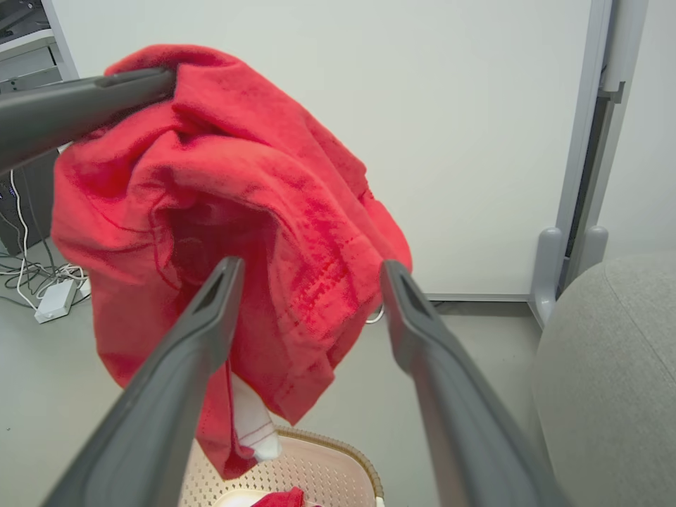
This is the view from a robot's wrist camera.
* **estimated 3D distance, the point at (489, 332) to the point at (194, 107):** 838 mm
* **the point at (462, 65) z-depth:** 585 mm
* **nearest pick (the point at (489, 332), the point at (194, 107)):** the point at (194, 107)
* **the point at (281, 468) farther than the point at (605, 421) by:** 176 mm
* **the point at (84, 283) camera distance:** 1182 mm
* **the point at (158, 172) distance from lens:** 103 mm
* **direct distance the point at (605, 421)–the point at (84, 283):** 1457 mm
